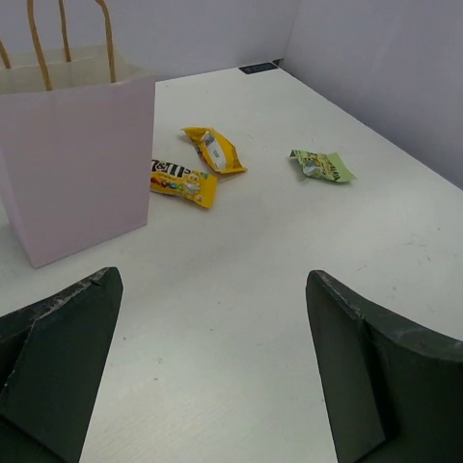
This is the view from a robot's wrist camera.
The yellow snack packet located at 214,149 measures two inches across.
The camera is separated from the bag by thirteen inches.
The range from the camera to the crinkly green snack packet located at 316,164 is twenty-six inches.
